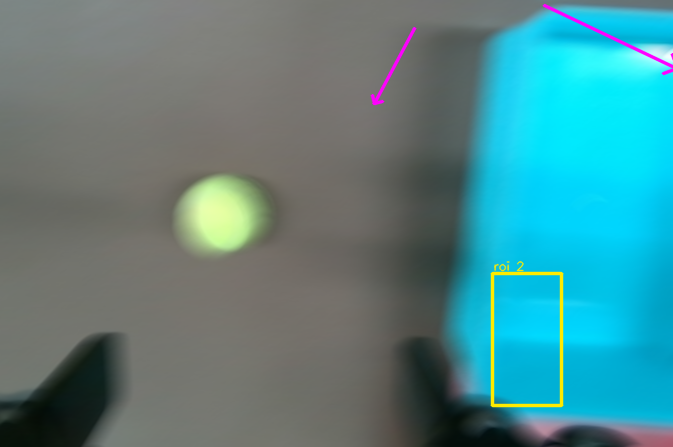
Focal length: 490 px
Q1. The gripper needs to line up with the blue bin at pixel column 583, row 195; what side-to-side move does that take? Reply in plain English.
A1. Best guess: 29.2 cm to the right.

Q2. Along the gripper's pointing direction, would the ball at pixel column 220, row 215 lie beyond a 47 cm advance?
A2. no

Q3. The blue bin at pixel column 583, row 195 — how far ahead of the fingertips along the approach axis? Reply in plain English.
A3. About 30.3 cm along the axis.

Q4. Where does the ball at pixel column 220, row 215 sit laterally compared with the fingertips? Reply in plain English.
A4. Just about 5.0 cm to the left.

